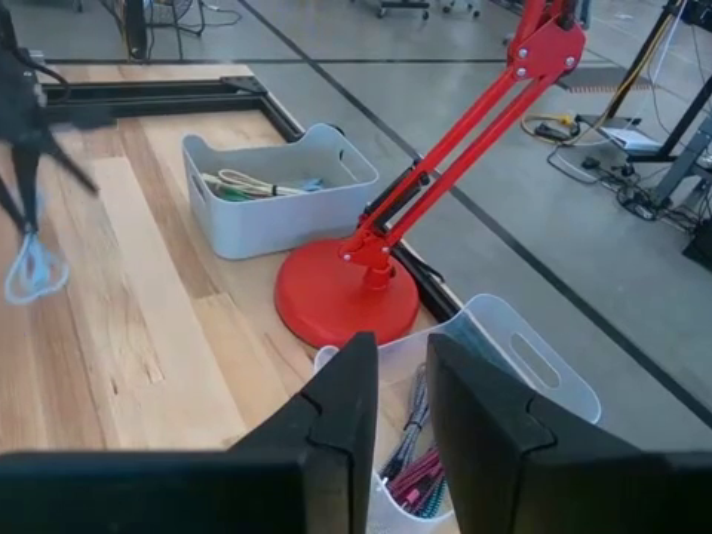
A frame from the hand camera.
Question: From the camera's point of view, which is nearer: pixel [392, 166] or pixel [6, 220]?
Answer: Pixel [6, 220].

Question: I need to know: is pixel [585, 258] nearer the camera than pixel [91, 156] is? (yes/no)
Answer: No.

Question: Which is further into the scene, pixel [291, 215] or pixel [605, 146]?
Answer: Pixel [605, 146].

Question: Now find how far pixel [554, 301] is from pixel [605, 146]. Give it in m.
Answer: 1.94 meters.

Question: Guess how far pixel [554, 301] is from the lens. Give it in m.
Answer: 2.13 meters.

